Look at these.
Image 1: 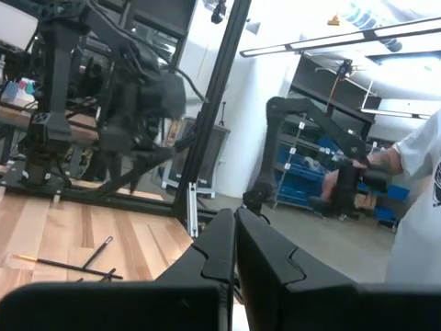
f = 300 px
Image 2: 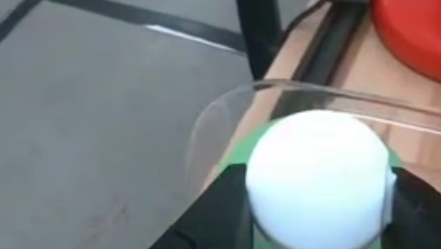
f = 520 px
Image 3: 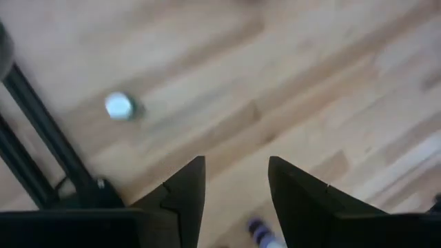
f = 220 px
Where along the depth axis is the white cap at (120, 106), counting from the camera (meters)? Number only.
0.25

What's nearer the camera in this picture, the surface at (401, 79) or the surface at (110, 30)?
surface at (110, 30)

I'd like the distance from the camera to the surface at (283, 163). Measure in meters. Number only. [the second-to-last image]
0.09

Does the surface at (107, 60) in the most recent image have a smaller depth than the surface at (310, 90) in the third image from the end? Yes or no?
Yes.

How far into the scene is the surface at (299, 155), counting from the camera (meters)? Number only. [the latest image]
0.41

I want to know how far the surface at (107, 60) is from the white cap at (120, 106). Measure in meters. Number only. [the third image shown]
0.13

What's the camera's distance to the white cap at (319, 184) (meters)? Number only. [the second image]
0.09

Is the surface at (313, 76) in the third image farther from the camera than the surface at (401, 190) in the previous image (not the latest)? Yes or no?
Yes.

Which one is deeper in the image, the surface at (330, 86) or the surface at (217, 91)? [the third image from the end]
surface at (330, 86)

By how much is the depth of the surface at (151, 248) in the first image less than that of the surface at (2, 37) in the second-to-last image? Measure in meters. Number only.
1.17

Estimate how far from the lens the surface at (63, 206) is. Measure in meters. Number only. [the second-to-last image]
1.34

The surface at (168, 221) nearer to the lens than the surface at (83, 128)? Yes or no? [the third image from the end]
Yes.

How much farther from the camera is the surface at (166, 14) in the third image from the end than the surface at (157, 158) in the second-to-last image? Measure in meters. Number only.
2.92

